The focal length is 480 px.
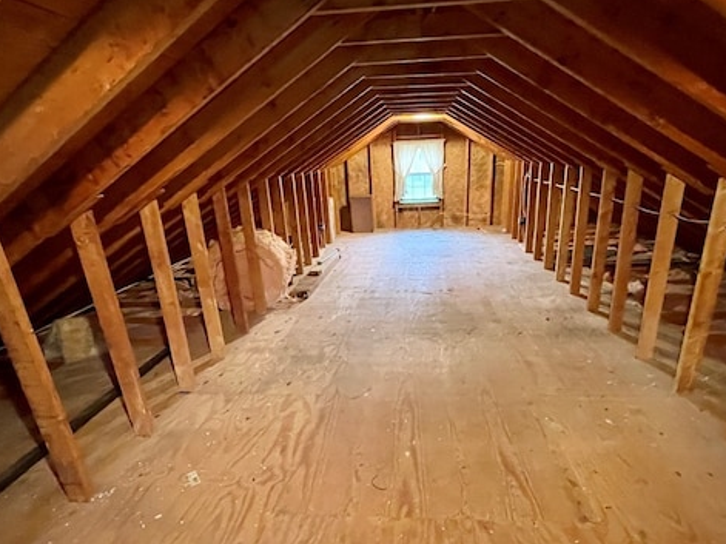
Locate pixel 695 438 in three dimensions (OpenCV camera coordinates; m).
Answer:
(1.63, 0.81, 2.21)

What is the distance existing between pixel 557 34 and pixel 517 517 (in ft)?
6.83

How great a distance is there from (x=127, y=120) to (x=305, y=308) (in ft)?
9.52

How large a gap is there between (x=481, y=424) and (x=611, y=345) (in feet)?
4.98

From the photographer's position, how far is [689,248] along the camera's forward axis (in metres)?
5.83

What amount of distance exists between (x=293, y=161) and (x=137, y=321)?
232 centimetres

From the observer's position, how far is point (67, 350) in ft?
12.0

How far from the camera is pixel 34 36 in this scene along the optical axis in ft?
4.18

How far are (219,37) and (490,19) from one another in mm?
1200

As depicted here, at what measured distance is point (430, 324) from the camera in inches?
157

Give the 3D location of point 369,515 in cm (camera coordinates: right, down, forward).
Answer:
(3, 97, 184)

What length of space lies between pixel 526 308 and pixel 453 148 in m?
6.00

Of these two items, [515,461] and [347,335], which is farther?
[347,335]

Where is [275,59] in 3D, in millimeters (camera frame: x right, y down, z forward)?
(-426, -1041, 2444)

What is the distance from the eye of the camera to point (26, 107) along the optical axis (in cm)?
137

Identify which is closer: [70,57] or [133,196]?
[70,57]

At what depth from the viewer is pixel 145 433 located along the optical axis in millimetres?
2540

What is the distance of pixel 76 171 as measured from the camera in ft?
6.44

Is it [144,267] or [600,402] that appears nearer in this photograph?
[600,402]

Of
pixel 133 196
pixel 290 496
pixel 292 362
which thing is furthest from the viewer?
pixel 292 362

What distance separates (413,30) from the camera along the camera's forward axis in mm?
2664

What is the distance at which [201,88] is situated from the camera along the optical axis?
1915mm

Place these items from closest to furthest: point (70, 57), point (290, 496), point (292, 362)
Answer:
point (70, 57) → point (290, 496) → point (292, 362)
